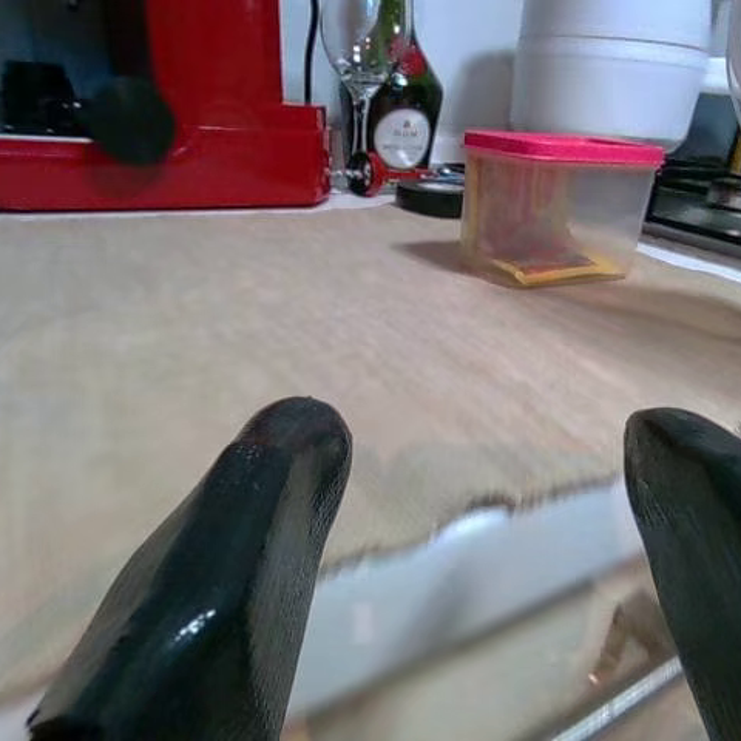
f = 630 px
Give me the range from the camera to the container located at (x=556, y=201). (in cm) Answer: Approx. 30 cm.
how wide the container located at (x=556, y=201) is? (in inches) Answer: Approx. 4 in.
